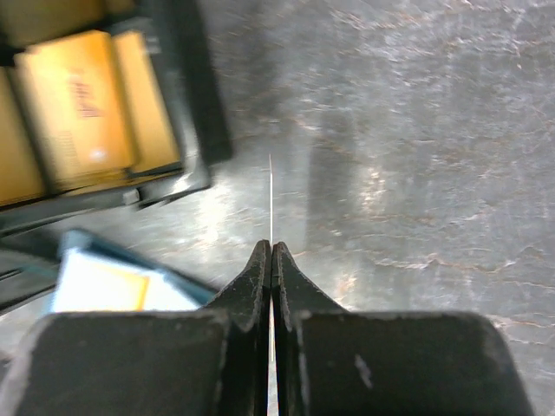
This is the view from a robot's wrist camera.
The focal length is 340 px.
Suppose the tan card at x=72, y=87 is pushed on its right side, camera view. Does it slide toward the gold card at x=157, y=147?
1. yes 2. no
2.
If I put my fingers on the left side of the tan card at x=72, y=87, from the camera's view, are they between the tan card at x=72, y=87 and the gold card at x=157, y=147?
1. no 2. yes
1.
